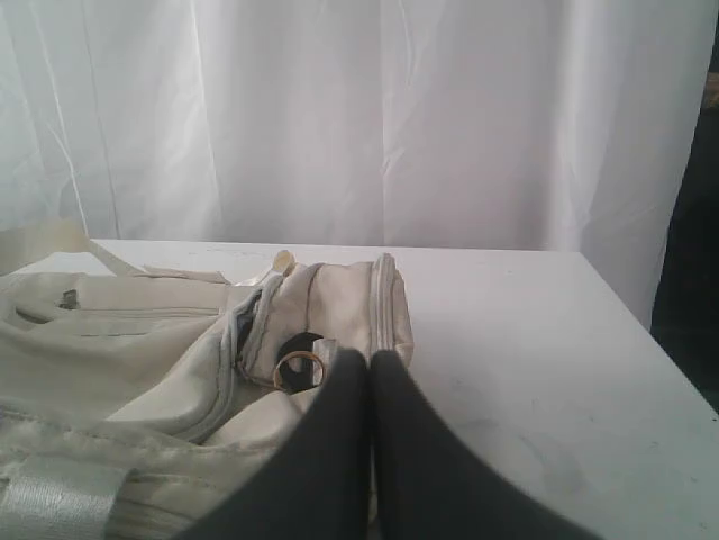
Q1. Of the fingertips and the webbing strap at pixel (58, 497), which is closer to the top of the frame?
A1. The fingertips.

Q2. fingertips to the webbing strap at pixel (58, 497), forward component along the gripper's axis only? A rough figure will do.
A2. 7 centimeters.

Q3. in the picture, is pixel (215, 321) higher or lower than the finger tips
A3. Higher.

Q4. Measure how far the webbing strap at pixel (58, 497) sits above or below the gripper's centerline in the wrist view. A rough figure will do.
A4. Down: 9 centimeters.

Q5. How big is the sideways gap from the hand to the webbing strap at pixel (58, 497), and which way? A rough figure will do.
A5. Left: 11 centimeters.

